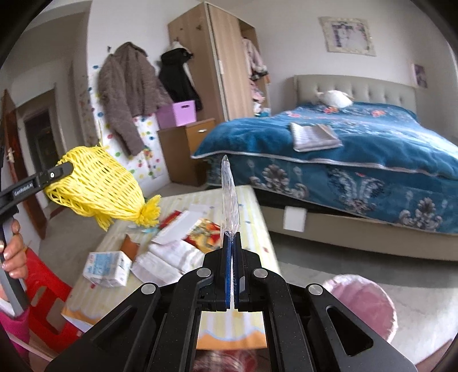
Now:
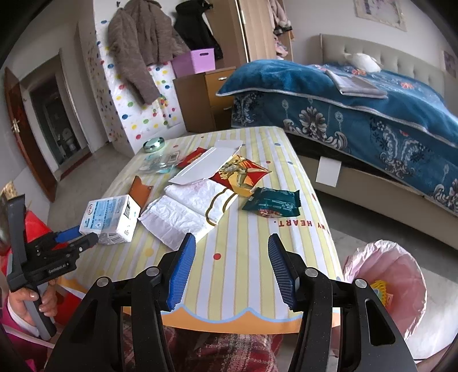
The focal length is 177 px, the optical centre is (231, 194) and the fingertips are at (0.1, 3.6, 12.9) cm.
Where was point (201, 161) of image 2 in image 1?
[176, 225]
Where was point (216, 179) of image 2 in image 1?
[187, 240]
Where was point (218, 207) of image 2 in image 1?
[187, 261]
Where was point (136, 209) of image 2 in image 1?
[128, 261]
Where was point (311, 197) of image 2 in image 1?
[262, 250]
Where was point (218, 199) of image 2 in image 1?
[188, 255]
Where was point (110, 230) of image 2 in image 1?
[109, 277]
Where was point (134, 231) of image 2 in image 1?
[127, 278]
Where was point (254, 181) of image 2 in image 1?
[215, 241]
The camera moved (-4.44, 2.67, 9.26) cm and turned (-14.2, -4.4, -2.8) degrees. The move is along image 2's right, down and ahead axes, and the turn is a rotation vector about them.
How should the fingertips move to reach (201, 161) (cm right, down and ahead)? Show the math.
Match in image 1: (176, 225)
Lens distortion: too large to triangulate
Estimated depth ~ 35.3 cm
Right of the camera ~ -6.1 cm
Down from the camera ~ -6.8 cm
From the fingertips = (right, down, depth) - fingertips = (-6.1, -6.8, 35.3) - (0.1, 3.6, 12.9) = (-6.2, -10.4, 22.4) cm
Between the fingers? no
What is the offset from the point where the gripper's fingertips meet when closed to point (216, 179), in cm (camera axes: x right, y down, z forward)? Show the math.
Match in image 1: (187, 240)
Lens distortion: too large to triangulate
Estimated depth ~ 29.7 cm
Right of the camera = (x - centre x) * depth / focal length = (216 - 231) * 29.7 / 177 = -2.5 cm
Down from the camera = (y - centre y) * depth / focal length = (179 - 194) * 29.7 / 177 = -2.5 cm
From the fingertips = (right, down, depth) - fingertips = (-2.5, -2.5, 29.7) - (0.1, 3.6, 12.9) = (-2.6, -6.1, 16.8) cm
Between the fingers? no
